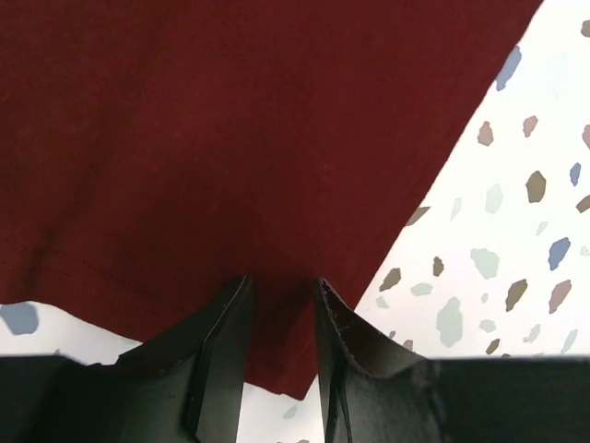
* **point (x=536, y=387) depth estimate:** 3.2 centimetres
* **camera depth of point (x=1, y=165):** 11.8 centimetres
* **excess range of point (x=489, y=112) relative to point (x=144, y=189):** 2.8 centimetres
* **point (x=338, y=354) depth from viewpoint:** 7.6 centimetres
